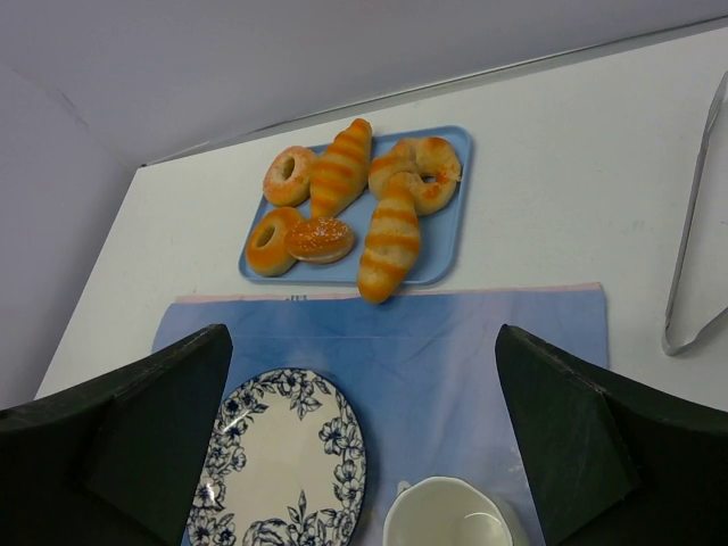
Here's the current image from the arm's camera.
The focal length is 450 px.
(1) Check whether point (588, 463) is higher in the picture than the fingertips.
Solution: No.
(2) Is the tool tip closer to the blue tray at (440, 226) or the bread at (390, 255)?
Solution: The bread.
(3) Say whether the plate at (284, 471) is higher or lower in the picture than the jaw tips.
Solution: Lower.
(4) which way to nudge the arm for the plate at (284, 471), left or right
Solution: Left.
